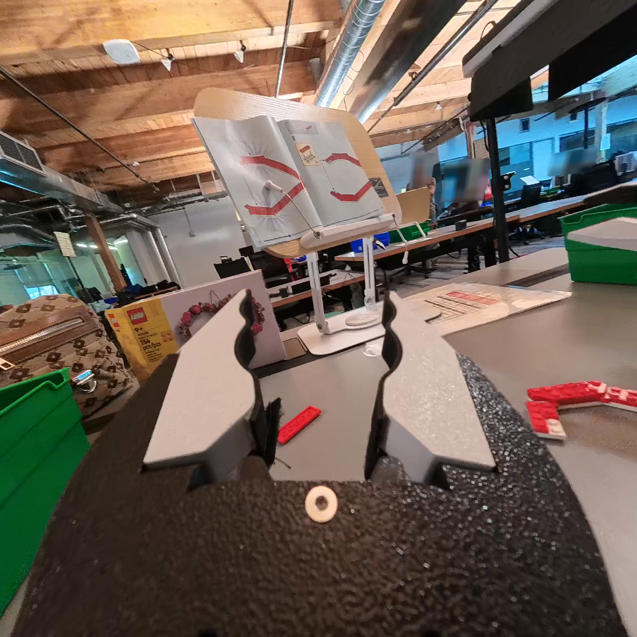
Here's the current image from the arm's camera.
Input: Give me the direct distance from the open instruction booklet near (293, 176) to the loose flat red plate near (299, 424). Give it in cm. No need to be exact. Tell me briefly.
Output: Straight line: 32 centimetres.
Input: Give me the direct distance from the partly built angled red assembly near (582, 399) to the patterned bag near (58, 341). Give it in cm. No need to be exact. Tell me briefly.
Output: Straight line: 59 centimetres.
Input: Give me the direct distance from the surface at (175, 54) to the plastic sheet near (482, 303). Give it in cm. No need to be exact. Tell me briefly.
Output: Straight line: 459 centimetres.
Input: Give me the direct distance from the surface at (284, 239) to the surface at (621, 119). Give it in cm. No need to be exact. Tell me briefly.
Output: Straight line: 796 centimetres.
Input: Give me the direct distance from the surface at (287, 33) to the surface at (244, 451). Give it in cm. No need to be exact. Tell me briefly.
Output: Straight line: 373 centimetres.
Input: Give me the direct distance from the surface at (186, 39) to the surface at (39, 381). Give it in cm. No need to be exact. Tell me briefly.
Output: Straight line: 376 centimetres.
